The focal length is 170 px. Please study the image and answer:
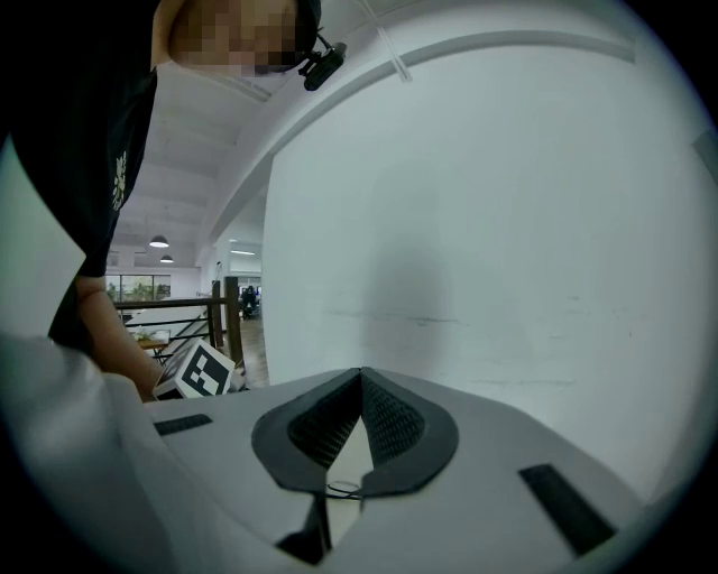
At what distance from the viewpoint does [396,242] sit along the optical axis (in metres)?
0.489

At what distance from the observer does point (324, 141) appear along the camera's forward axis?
0.690 m

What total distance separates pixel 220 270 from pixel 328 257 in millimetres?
1913

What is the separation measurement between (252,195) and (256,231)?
2967mm

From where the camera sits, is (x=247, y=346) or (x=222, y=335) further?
(x=247, y=346)

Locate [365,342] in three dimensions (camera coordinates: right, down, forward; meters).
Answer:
(0.011, 0.192, 0.552)

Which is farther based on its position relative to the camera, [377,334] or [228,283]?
[228,283]

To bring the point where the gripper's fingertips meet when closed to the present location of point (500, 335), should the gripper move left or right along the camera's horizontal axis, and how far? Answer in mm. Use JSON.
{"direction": "right", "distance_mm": 335}

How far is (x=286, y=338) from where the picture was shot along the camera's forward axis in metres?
0.837

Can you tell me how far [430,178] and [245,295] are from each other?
589.7cm

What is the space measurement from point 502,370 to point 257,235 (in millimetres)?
5140

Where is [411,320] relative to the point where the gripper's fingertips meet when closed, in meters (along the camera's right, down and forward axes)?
(0.146, 0.045, 0.356)

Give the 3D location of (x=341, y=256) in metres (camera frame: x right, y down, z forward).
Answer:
(-0.074, -0.106, 0.612)

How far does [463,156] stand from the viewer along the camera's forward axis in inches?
14.31

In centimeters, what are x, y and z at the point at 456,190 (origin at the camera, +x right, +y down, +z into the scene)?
(25.1, -25.5, 38.5)

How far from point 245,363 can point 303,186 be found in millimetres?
2681

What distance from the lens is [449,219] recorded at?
401mm

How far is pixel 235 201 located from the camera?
63.01 inches

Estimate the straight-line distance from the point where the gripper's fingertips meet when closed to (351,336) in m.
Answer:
0.496

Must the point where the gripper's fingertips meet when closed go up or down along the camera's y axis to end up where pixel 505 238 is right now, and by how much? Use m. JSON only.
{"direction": "up", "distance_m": 0.164}

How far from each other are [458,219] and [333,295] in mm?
480

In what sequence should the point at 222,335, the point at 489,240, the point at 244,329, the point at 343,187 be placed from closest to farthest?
the point at 489,240 → the point at 343,187 → the point at 222,335 → the point at 244,329

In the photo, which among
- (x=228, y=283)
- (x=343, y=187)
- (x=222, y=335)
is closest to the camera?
(x=343, y=187)

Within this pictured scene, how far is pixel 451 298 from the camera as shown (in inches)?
15.77

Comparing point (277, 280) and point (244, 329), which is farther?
point (244, 329)

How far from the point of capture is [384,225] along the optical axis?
51.1cm

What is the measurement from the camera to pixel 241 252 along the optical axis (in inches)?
160.47
